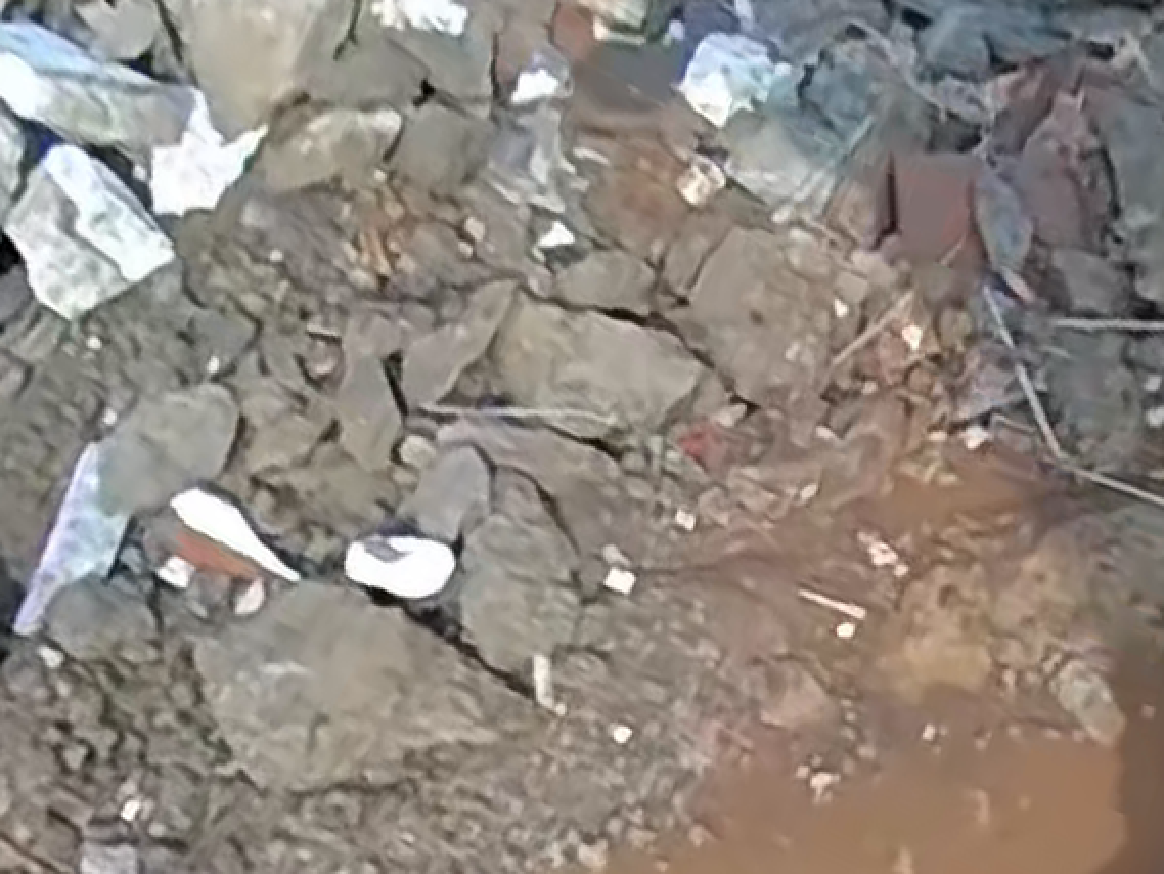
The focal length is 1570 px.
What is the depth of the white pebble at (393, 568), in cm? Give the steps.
Edges: (344, 555), (451, 577)
True size ≈ 5.2 cm
Size in pixels = √((451 − 344)² + (577 − 555)²) = 109 px
Depth = focal length × true size / size in pixels = 1570 × 5.2 / 109 = 74.9 cm
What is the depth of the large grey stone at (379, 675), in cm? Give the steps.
Edges: (201, 697), (518, 697)
True size ≈ 14.4 cm
Size in pixels = 518 − 201 = 317 px
Depth = focal length × true size / size in pixels = 1570 × 14.4 / 317 = 71.3 cm
